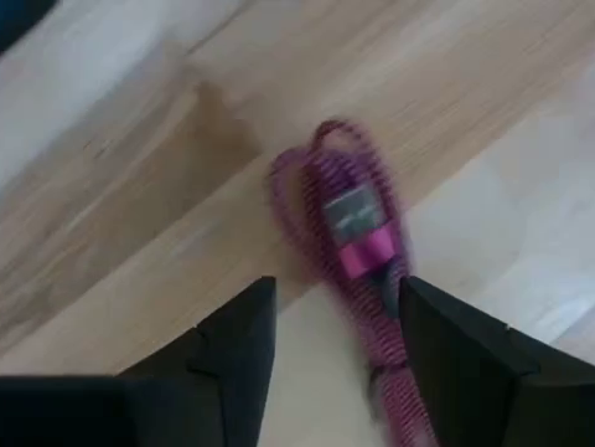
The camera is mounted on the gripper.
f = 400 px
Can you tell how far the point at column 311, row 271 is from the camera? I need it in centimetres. 13.1 cm
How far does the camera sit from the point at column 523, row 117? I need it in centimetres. 13.6 cm
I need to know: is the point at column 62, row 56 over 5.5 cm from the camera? yes
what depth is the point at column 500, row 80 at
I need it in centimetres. 13.1 cm
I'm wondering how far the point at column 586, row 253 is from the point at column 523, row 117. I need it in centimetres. 6.6 cm
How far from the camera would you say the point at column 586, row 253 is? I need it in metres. 0.158 m
